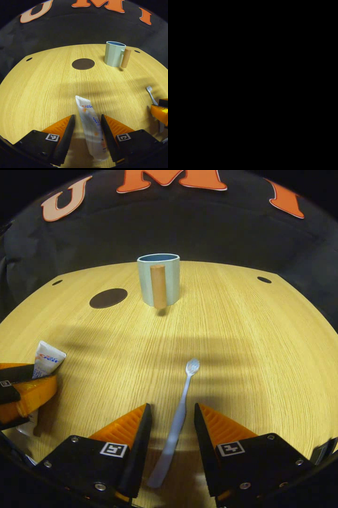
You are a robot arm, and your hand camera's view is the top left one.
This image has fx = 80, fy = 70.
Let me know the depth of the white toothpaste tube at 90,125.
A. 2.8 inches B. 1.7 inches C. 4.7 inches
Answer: C
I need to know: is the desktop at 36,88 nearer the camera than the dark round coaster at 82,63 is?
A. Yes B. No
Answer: A
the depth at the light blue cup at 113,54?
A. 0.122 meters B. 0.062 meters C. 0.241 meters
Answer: C
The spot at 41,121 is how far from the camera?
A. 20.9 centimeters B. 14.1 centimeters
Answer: B
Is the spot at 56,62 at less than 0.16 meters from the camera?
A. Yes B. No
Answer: B
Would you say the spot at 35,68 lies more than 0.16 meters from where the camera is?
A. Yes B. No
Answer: A
